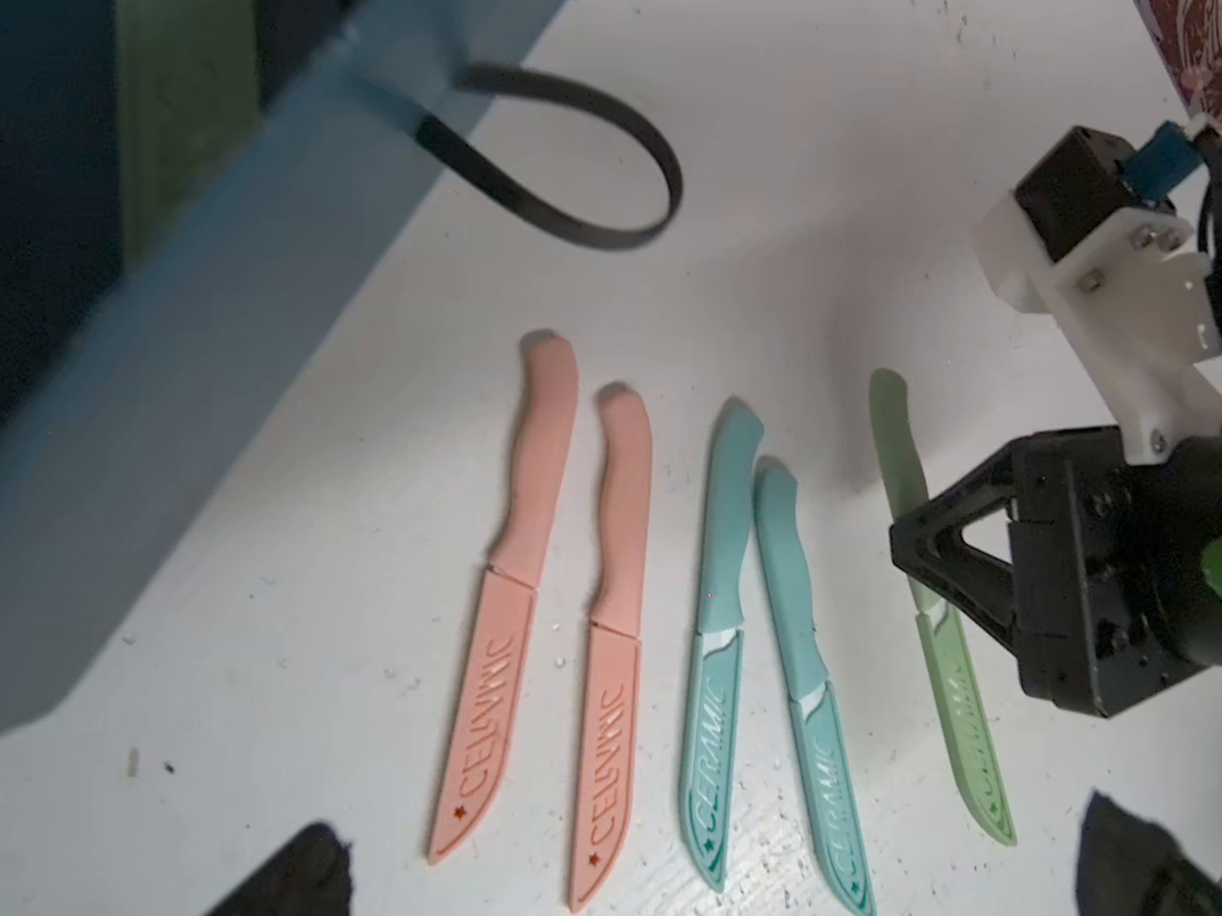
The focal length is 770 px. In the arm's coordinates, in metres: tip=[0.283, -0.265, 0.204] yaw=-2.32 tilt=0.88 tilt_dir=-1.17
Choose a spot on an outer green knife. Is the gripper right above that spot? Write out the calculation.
Outer green knife: pixel (962, 712)
Going straight down, the gripper lands at: (471, 744)
Offset right in the image ≈ 0.147 m
Offset up in the image ≈ 0.008 m
Image right, in the arm's axes = (cos(yaw), sin(yaw)) = (cos(-2.32), sin(-2.32)) = (-0.681, -0.732)
Image up, in the arm's axes = (-sin(yaw), cos(yaw)) = (0.732, -0.681)
Move = offset right × image right + offset up × image up = 0.147 × (-0.681, -0.732) + 0.008 × (0.732, -0.681) = (-0.094, -0.113) m
New position = tip + move = (0.283, -0.265) + (-0.094, -0.113) = (0.189, -0.378) m
Length of the move = √((-0.094)² + (-0.113)²) = 0.147 m
Lined up (within 0.02 m)? 0.147 ≥ 0.02, so no
